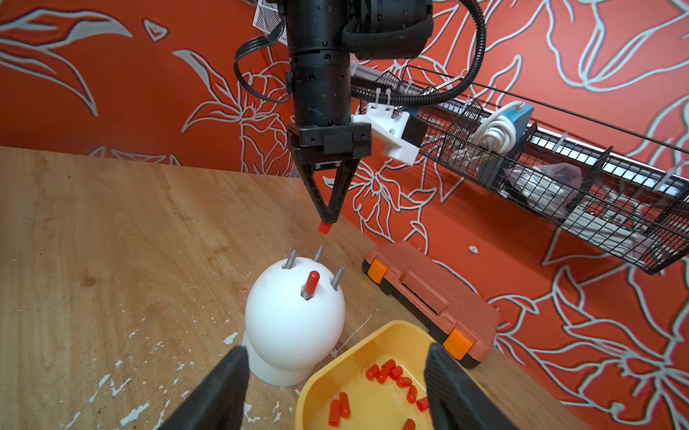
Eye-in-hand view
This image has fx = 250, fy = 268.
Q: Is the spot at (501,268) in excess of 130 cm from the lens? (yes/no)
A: no
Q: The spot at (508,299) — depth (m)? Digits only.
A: 0.609
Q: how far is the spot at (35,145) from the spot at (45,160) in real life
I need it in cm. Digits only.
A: 9.4
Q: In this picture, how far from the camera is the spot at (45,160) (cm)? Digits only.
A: 42.5
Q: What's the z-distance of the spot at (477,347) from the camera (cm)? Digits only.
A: 45.3
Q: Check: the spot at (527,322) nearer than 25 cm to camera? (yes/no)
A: no
